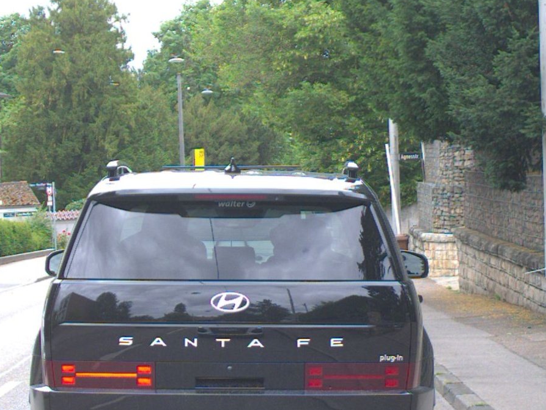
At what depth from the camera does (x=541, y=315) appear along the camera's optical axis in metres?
27.3

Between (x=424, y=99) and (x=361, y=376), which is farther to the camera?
(x=424, y=99)

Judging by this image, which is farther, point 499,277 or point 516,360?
point 499,277

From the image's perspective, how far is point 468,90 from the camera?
989 inches

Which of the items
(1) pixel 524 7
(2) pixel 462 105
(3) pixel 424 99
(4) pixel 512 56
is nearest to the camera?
(1) pixel 524 7

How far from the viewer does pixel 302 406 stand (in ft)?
28.8

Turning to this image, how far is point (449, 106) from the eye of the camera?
28615 millimetres

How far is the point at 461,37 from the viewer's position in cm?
2861

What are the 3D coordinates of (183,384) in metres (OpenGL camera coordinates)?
(-0.38, -0.76, -8.91)

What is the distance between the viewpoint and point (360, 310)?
8.91m

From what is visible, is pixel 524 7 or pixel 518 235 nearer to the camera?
pixel 524 7

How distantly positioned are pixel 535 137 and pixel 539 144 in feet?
0.41

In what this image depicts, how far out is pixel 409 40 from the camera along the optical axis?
29085mm

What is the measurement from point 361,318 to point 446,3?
19.9 m

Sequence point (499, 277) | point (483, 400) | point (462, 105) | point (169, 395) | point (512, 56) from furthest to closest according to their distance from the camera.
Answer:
point (499, 277), point (462, 105), point (512, 56), point (483, 400), point (169, 395)

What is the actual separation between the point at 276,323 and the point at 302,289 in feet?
0.61

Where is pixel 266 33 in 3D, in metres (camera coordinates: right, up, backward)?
(-0.18, 4.69, -58.14)

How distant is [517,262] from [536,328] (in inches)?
257

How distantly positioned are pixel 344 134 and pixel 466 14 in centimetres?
3492

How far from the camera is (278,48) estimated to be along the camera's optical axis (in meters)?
61.0

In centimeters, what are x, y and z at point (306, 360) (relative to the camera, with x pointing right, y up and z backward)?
(14, -65, -884)

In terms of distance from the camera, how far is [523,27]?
23.9 metres

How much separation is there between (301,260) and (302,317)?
12.3 inches
